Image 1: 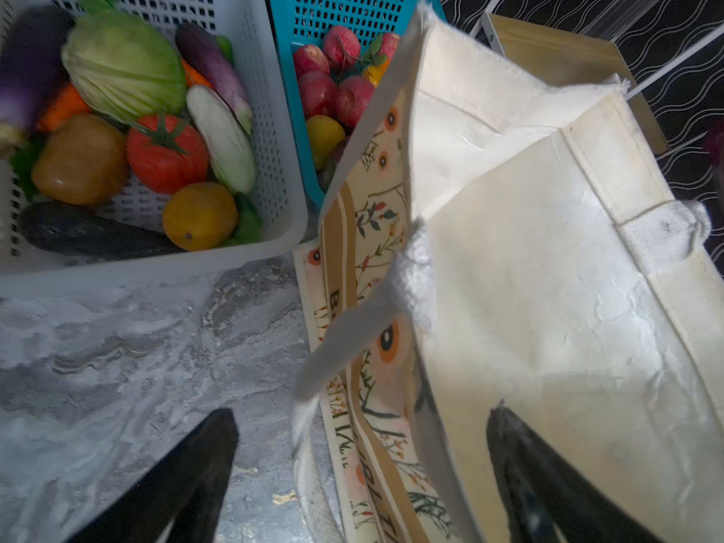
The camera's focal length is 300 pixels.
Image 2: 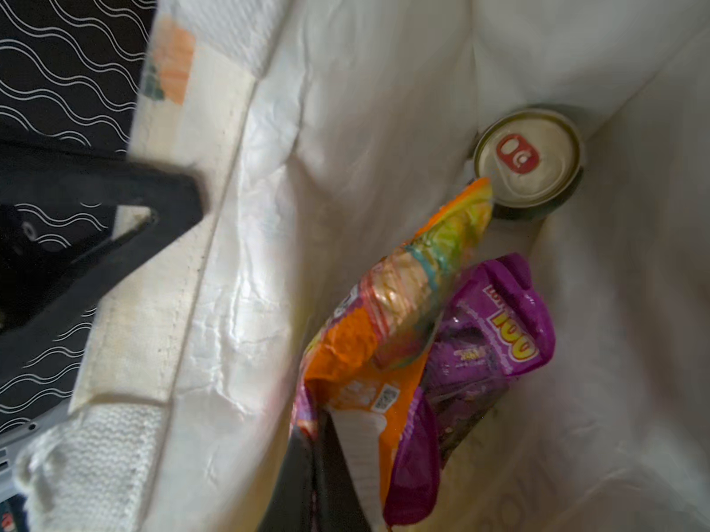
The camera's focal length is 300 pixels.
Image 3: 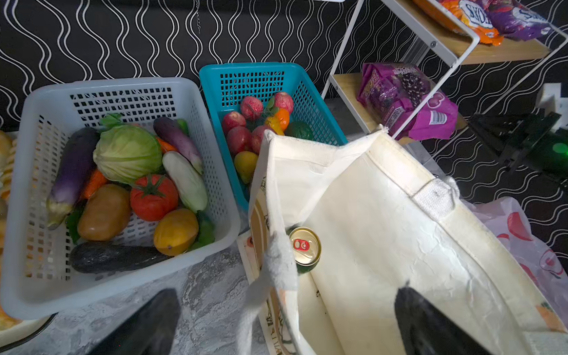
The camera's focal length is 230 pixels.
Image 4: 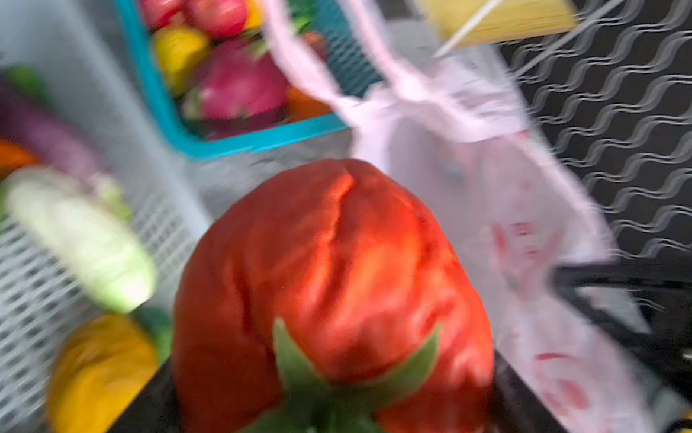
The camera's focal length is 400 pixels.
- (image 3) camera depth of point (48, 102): 38 centimeters
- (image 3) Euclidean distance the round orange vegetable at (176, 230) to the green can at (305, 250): 20 centimeters
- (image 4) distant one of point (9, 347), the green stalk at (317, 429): point (9, 347)
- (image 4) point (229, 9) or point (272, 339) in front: point (272, 339)
